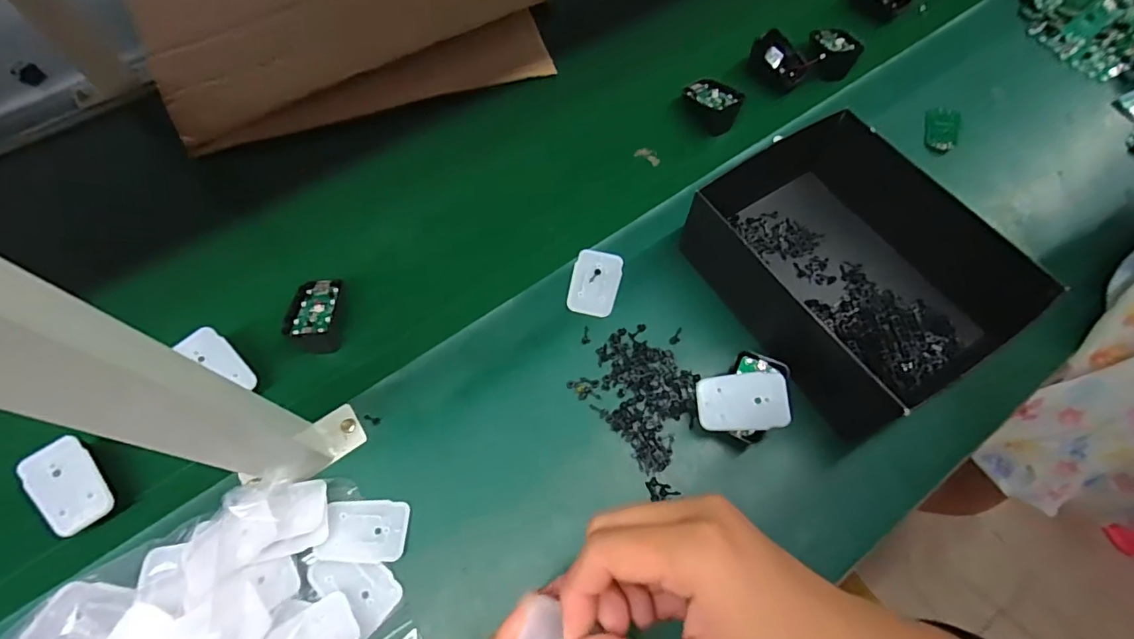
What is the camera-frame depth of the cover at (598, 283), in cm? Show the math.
Edge pixels: (602, 251), (588, 315)
Real size across the line of sight ≈ 6.2 cm
Size in the image = √((602 − 588)² + (315 − 251)²) = 66 px
Focal length ≈ 510 px
Distance from the camera = focal length × real size / size in the image = 510 × 6.2 / 66 = 47.9 cm
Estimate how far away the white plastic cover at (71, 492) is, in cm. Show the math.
Edge pixels: (42, 448), (89, 526)
Real size across the line of sight ≈ 7.0 cm
Size in the image = √((89 − 42)² + (526 − 448)²) = 91 px
Distance from the camera = focal length × real size / size in the image = 510 × 7.0 / 91 = 39.2 cm
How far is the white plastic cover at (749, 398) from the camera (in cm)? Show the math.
Edge pixels: (697, 407), (789, 398)
Real size across the line of sight ≈ 7.4 cm
Size in the image = √((789 − 697)² + (407 − 398)²) = 92 px
Distance from the camera = focal length × real size / size in the image = 510 × 7.4 / 92 = 41.0 cm
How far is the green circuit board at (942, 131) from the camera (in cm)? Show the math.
Edge pixels: (941, 107), (941, 154)
Real size across the line of sight ≈ 5.2 cm
Size in the image = 154 − 107 = 47 px
Distance from the camera = focal length × real size / size in the image = 510 × 5.2 / 47 = 56.4 cm
